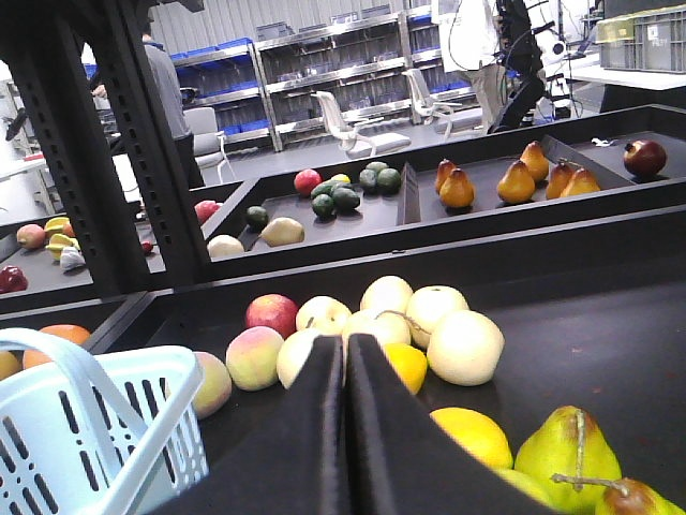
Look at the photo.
Q1. How much distance separates the camera from pixel x=347, y=497?
A1. About 11.9 cm from the camera.

Q2. What's the camera's distance to pixel x=16, y=23?
A2. Its depth is about 76.5 cm.

Q3. Report the depth value at pixel x=214, y=239.
A3. Pixel x=214, y=239 sits about 108.1 cm away.

Q4. the depth at pixel x=116, y=67?
A4. Close to 77.6 cm.

Q5. Depth to pixel x=259, y=247, please.
A5. Approximately 114.6 cm.

Q6. What's the depth of pixel x=667, y=376 in this frame?
A6. Pixel x=667, y=376 sits about 53.8 cm away.

